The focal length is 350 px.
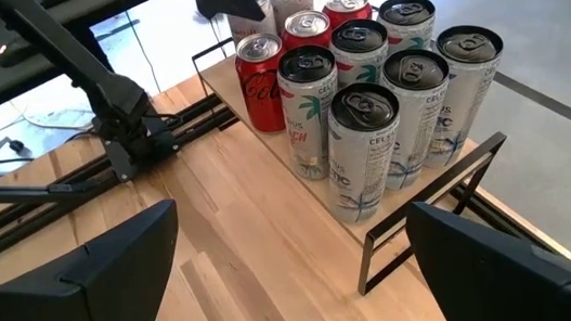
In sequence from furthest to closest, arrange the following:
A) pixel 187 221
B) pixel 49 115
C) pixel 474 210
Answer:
pixel 49 115 > pixel 187 221 > pixel 474 210

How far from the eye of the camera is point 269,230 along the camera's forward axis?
56.2 centimetres

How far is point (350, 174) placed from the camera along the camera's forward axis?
318 mm

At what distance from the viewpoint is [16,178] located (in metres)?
0.685

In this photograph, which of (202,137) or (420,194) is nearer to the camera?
(420,194)

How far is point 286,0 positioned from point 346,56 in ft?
0.680

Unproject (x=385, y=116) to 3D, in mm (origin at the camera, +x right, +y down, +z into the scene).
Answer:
(78, -35, 280)

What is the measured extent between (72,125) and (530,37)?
274.9cm

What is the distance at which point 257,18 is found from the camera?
0.418 meters

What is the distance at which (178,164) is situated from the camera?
0.666 metres

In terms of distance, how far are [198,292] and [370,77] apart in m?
0.384

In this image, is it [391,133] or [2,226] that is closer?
[391,133]

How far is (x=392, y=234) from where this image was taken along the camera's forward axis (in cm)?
37.8

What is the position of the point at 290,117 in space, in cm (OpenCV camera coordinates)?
(0.5, -4.3, 35.6)

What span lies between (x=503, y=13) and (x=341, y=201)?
2.499 meters

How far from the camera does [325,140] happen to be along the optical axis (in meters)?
0.374

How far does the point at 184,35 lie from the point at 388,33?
7.875ft

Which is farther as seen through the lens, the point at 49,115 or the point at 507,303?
the point at 49,115

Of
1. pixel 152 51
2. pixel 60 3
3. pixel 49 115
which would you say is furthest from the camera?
pixel 152 51

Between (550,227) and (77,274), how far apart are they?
1.723 metres

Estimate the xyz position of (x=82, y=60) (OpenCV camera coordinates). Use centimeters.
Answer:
(-30.1, -14.9, 50.2)

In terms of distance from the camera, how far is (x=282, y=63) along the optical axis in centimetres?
33.5

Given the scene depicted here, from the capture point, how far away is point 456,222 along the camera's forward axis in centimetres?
9.1
